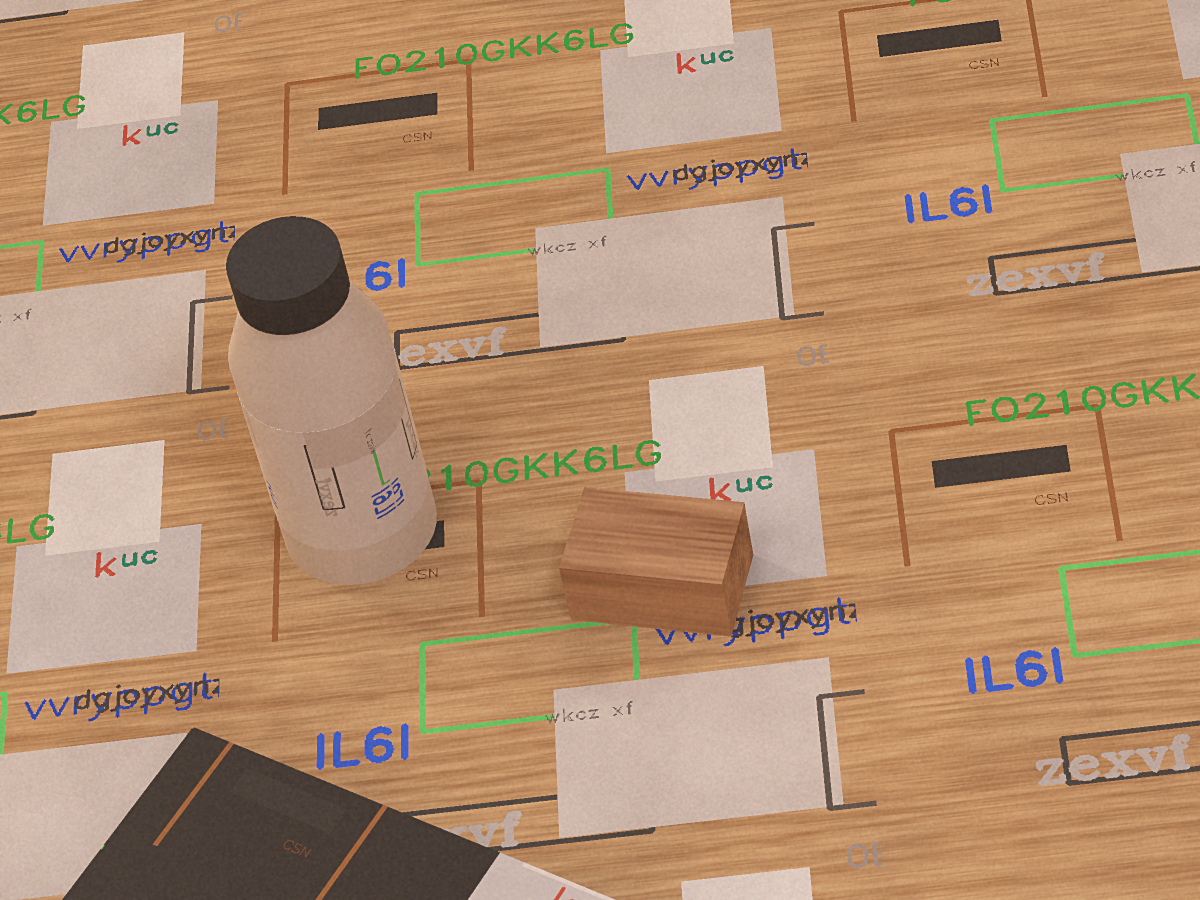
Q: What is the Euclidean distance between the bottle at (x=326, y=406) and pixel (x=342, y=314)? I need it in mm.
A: Approximately 25 mm.
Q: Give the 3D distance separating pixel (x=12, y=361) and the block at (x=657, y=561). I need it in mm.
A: Approximately 226 mm.
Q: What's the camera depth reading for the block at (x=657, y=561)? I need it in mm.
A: Approximately 1011 mm.
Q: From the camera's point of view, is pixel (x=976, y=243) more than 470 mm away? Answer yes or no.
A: Yes.
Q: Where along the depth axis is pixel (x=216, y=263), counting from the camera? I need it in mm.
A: Approximately 1139 mm.
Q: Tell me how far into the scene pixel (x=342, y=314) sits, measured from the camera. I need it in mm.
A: Approximately 989 mm.
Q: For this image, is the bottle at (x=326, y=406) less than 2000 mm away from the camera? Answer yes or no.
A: Yes.
